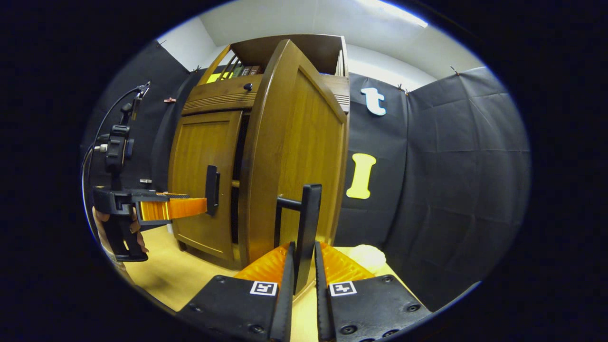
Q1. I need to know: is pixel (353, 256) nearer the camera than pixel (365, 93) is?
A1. Yep

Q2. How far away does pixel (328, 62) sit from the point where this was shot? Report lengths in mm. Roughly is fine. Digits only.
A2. 651

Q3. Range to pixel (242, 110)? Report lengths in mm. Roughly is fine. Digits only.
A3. 372

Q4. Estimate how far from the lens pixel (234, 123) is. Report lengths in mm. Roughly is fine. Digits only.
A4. 370

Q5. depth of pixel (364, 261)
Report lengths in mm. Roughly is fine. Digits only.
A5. 449

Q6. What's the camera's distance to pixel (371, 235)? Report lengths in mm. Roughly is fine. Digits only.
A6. 985

